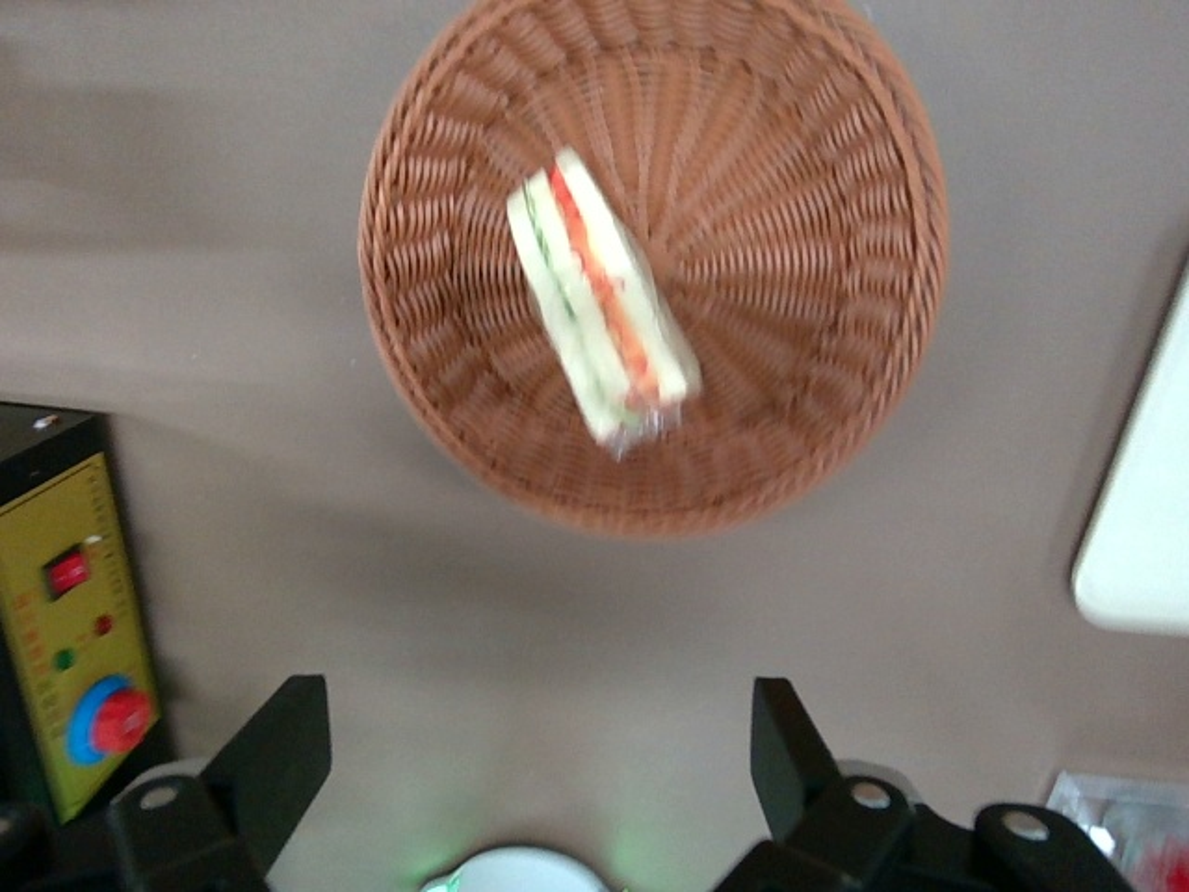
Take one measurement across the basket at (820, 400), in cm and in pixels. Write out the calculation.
Actual size ≈ 29.2 cm
Edge pixels: (361, 267), (946, 267)
Size in pixels = 946 − 361 = 585 px
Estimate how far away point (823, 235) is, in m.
0.386
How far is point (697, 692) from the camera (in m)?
0.534
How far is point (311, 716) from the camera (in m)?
0.140
